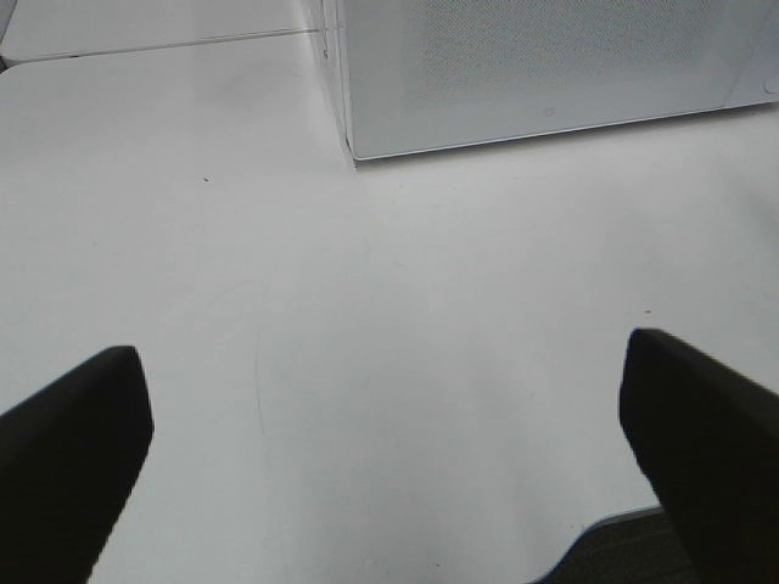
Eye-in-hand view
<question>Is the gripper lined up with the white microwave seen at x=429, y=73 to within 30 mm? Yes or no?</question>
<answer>no</answer>
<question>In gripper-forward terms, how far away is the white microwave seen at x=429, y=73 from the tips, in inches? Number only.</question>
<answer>16</answer>
